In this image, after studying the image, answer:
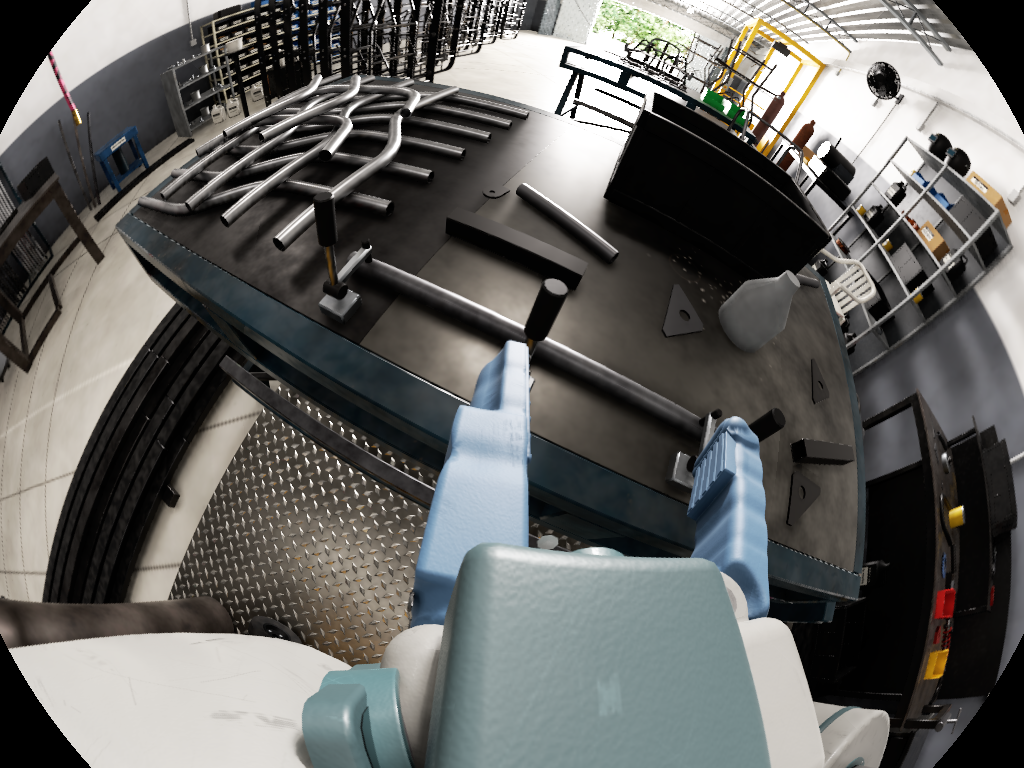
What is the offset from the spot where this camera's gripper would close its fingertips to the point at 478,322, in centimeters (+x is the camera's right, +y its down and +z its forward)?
(-4.0, -6.4, 21.6)

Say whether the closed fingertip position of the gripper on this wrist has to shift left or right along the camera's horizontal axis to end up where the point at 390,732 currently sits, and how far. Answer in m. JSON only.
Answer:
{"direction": "left", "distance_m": 0.016}

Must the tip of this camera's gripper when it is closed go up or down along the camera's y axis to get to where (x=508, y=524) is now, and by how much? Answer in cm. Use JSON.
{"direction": "down", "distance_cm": 3.1}

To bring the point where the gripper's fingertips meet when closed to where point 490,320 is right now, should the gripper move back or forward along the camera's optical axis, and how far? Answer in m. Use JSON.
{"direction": "forward", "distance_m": 0.215}

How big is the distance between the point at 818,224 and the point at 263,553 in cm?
183.0

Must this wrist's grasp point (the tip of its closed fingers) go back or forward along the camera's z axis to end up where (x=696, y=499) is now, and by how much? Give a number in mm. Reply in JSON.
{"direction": "back", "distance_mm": 35}

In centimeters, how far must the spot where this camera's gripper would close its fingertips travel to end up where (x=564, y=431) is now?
21.4

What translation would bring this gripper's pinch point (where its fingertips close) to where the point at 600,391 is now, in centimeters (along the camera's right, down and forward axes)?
(9.7, 1.2, 23.1)

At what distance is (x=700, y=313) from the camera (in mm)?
485

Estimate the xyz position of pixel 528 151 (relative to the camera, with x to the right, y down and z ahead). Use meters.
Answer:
(0.035, -0.494, 0.613)

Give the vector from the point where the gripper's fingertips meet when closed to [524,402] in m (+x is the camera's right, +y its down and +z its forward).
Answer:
(0.000, 0.009, -0.046)

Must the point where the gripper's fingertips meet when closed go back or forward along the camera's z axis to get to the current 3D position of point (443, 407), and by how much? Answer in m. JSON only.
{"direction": "forward", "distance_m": 0.187}

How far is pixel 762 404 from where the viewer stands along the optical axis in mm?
433

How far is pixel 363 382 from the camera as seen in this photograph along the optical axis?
1.089 ft

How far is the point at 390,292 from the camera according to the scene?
38.7 cm

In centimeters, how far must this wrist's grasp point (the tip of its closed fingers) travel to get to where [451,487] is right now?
8.7

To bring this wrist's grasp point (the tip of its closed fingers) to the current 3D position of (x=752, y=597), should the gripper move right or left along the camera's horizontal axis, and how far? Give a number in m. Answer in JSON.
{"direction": "right", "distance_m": 0.058}

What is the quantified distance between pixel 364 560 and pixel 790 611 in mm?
1303

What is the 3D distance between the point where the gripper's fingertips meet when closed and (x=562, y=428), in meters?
0.21

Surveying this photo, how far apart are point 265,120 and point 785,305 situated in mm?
1061
